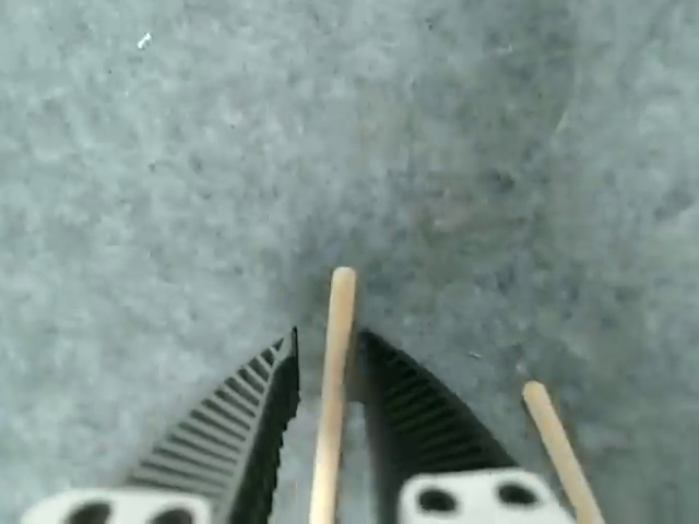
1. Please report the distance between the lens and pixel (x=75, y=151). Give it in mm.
151 mm
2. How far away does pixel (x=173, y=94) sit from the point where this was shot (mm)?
147 mm
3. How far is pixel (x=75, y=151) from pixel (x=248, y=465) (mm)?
116 mm
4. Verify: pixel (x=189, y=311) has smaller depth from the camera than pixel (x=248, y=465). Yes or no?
no
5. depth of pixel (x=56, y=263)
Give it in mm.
156 mm
